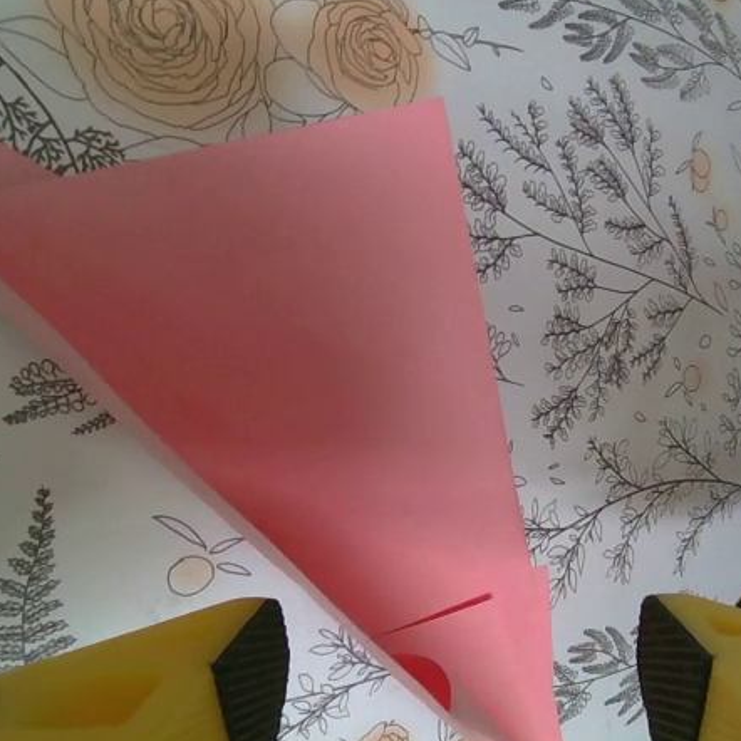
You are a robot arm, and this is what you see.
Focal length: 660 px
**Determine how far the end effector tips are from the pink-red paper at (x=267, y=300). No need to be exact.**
3in

